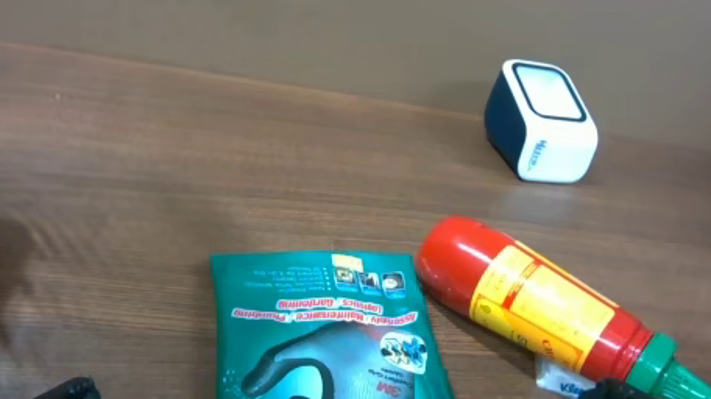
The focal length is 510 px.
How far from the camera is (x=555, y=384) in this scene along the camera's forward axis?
1.010ft

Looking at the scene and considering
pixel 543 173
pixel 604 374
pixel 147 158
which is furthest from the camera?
pixel 543 173

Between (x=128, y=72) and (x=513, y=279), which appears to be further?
(x=128, y=72)

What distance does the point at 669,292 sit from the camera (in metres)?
0.43

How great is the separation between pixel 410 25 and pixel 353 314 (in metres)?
0.39

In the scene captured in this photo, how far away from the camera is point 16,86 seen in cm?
47.8

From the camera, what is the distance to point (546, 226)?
0.47 meters

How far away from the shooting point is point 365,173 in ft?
1.58

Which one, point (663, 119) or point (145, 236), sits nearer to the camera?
point (145, 236)

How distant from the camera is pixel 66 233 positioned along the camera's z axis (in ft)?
1.10

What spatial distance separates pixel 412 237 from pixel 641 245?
0.778ft

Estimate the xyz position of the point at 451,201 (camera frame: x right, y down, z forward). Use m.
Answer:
(0.089, 0.003, 0.471)

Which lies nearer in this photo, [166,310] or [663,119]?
[166,310]

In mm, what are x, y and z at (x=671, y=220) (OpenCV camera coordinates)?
(335, 23, 536)

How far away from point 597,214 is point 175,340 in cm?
42.1

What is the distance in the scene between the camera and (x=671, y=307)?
0.41m

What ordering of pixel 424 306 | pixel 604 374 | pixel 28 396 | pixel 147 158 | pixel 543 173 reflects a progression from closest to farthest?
pixel 28 396
pixel 604 374
pixel 424 306
pixel 147 158
pixel 543 173

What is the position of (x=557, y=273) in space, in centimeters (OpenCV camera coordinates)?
(12.2, 4.5, 30.4)

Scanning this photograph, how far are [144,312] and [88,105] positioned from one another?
27.0 cm

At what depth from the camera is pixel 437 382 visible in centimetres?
27.8

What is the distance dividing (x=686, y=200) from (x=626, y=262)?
203 mm

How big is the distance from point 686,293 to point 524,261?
222 millimetres

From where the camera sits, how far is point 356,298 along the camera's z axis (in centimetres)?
31.7
